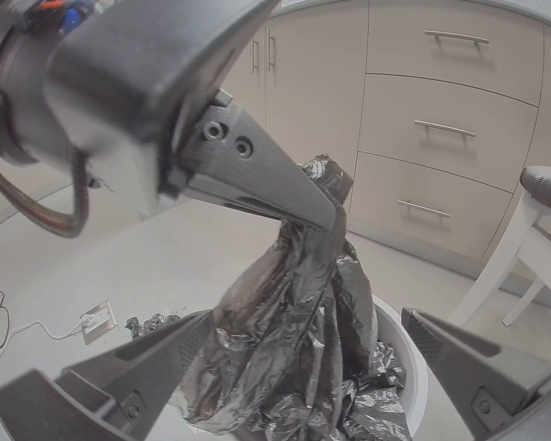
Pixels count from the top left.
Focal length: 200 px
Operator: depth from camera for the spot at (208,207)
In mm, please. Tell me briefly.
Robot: I'd say 980 millimeters.
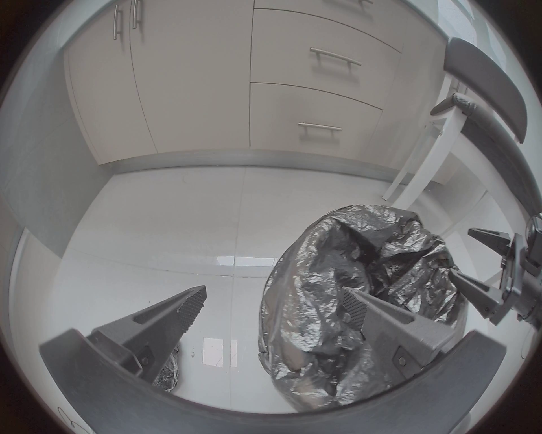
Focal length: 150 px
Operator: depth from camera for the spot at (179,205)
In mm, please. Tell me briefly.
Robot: I'd say 453 millimeters.
